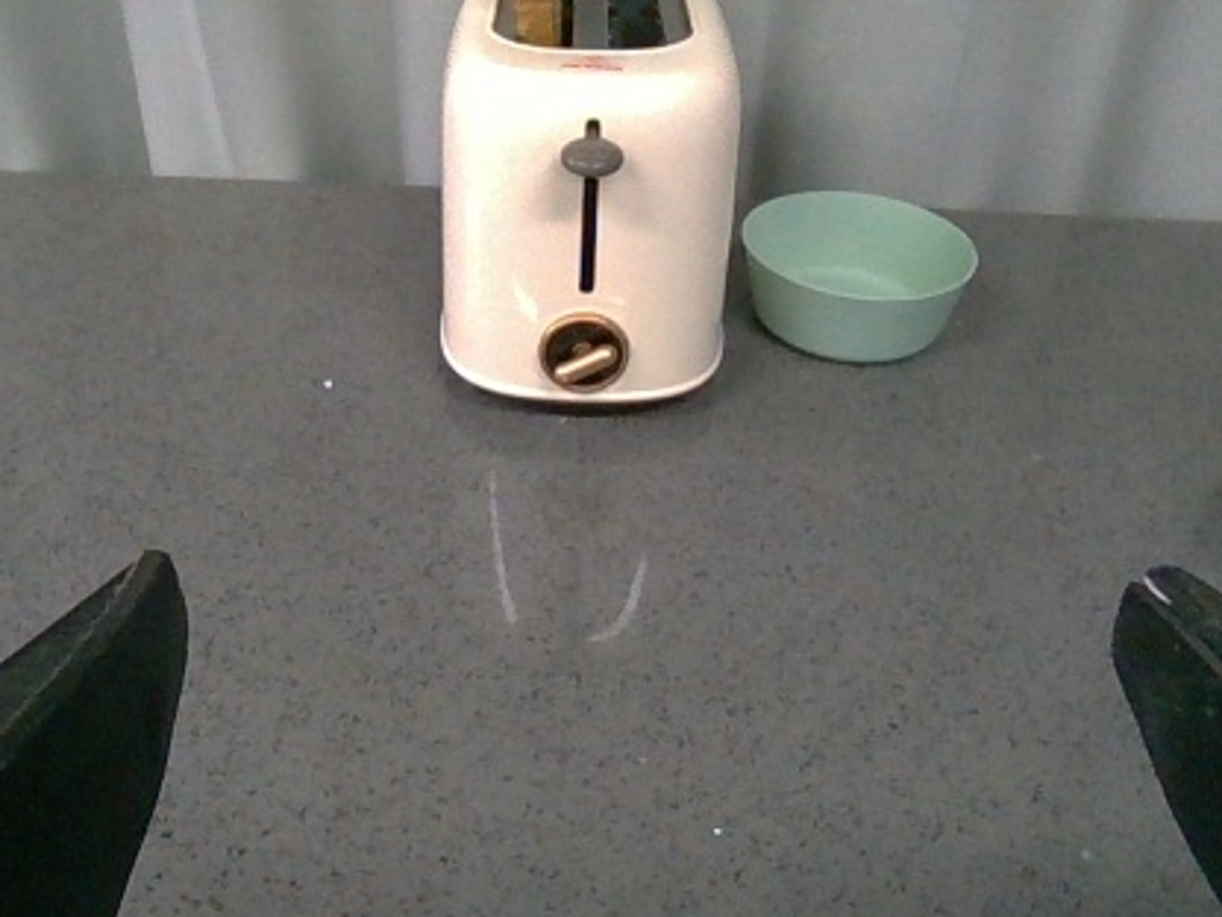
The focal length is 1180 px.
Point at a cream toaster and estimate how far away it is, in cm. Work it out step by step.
Pixel: (591, 148)
Edge pixels: (443, 176), (731, 179)
Size in pixels = √((731 - 443)² + (179 - 176)²) = 288 px
Physical size ≈ 12.1 cm
Depth = focal length · physical size / size in pixels = 1180 · 12.1 / 288 = 49.6 cm
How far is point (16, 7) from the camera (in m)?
0.74
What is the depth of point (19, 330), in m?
0.62
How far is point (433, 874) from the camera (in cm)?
34.8
